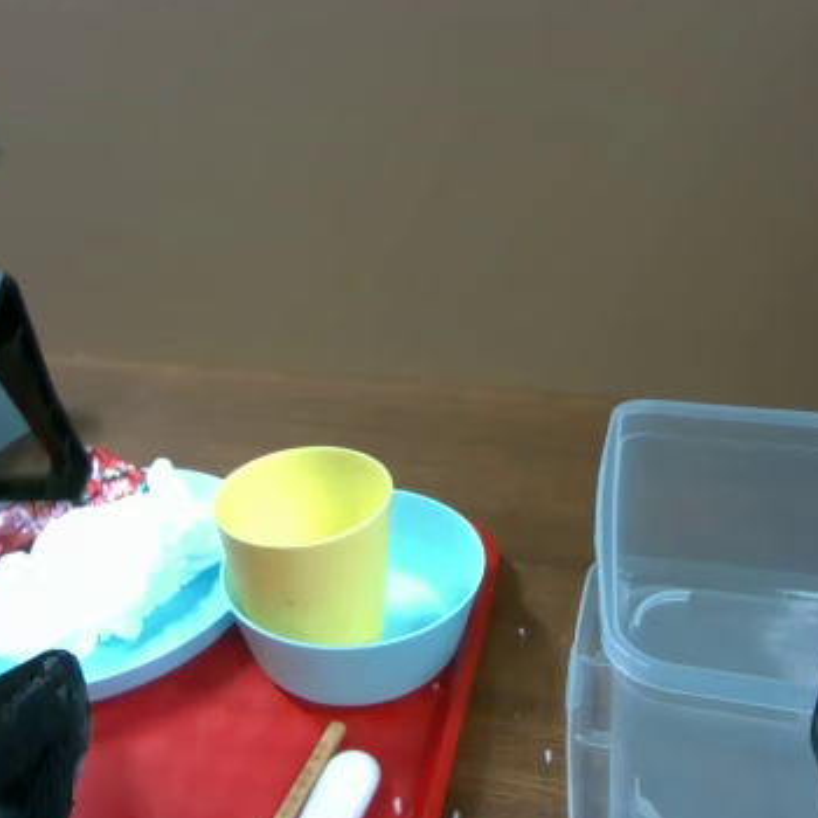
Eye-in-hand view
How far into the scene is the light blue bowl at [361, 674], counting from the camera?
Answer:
About 30.9 cm.
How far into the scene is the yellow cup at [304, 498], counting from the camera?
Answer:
About 35.2 cm.
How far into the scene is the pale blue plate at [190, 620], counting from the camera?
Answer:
About 36.8 cm.
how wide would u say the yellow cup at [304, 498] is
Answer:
About 6.4 cm.
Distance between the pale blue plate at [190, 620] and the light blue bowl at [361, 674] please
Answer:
About 10.8 cm.
